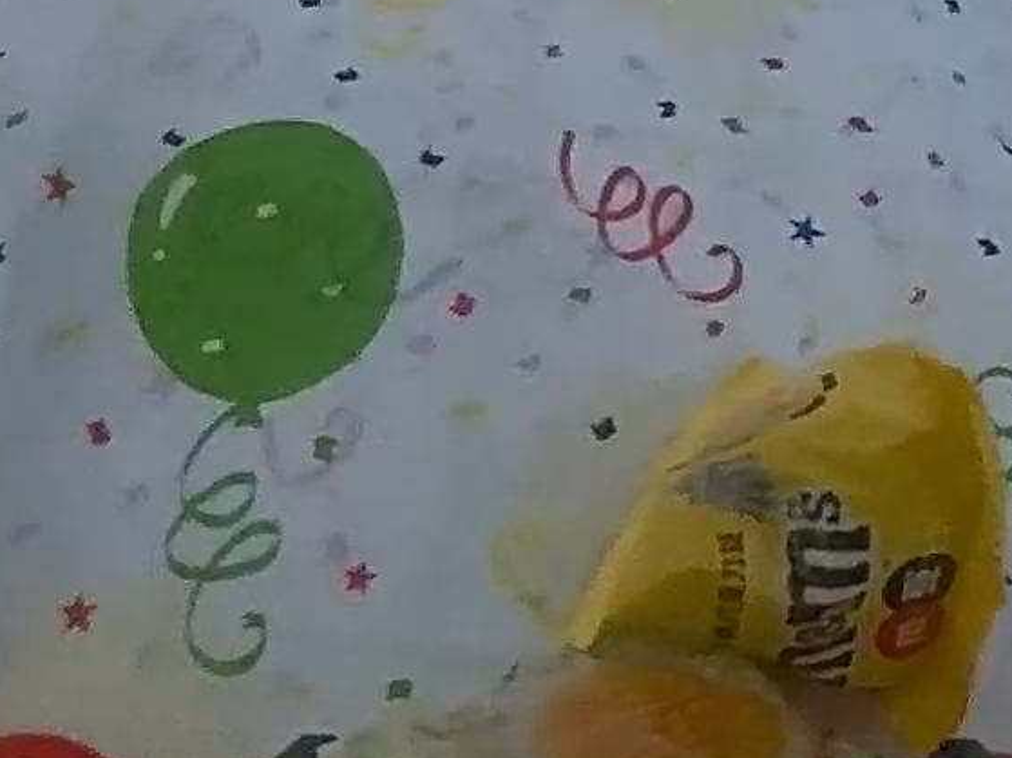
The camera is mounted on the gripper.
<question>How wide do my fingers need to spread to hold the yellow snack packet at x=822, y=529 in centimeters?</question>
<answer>about 5 cm</answer>
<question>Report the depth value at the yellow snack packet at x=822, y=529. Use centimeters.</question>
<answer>about 16 cm</answer>
